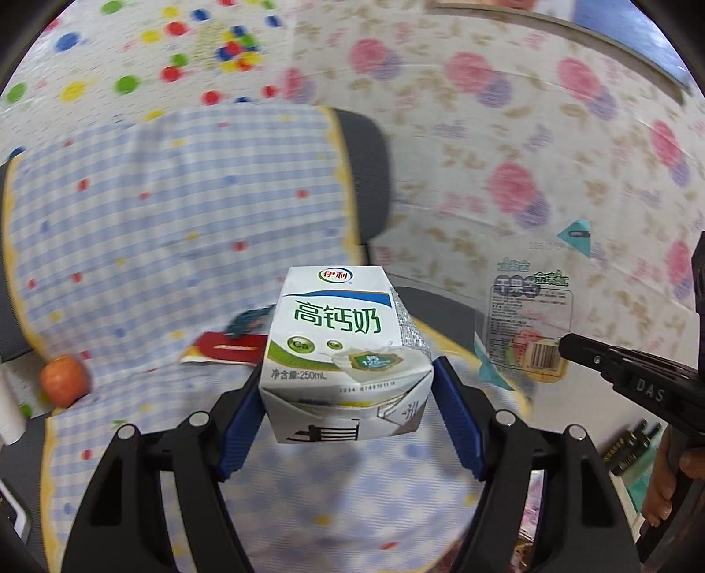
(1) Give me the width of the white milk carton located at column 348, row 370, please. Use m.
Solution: Roughly 0.070 m.
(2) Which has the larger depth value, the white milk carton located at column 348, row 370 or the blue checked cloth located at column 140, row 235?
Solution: It would be the blue checked cloth.
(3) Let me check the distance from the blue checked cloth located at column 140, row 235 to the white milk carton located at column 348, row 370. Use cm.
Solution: They're about 32.8 cm apart.
